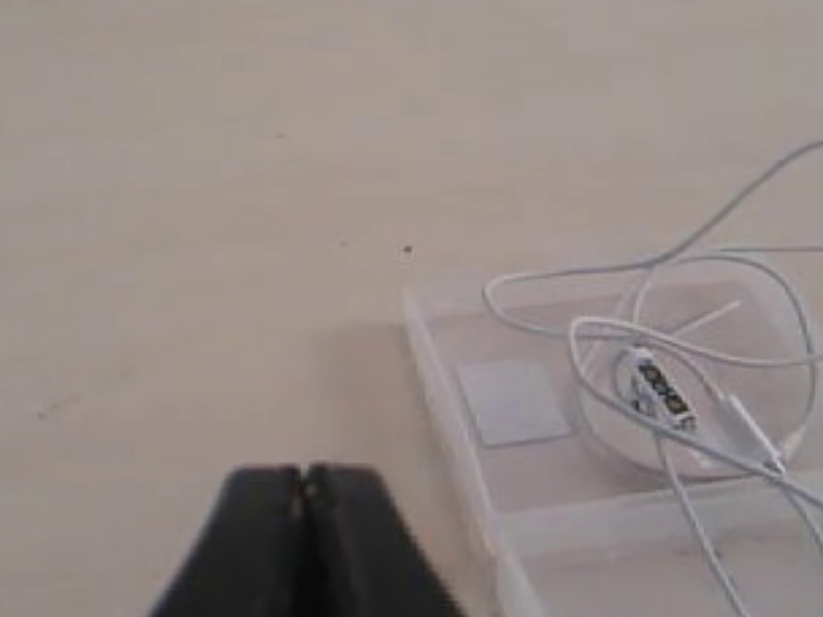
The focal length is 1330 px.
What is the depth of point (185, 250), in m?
0.461
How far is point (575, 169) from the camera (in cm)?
49.0
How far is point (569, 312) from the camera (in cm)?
42.3
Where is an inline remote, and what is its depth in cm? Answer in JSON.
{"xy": [661, 391], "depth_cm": 39.2}
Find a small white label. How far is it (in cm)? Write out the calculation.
Pixel: (513, 404)
Edges: (466, 410), (556, 392)
Span in pixels = √((556 − 466)² + (410 − 392)²) = 92 px
Physical span ≈ 2.8 cm
Distance from the camera = focal length × physical span / span in pixels = 1330 × 2.8 / 92 = 40.5 cm
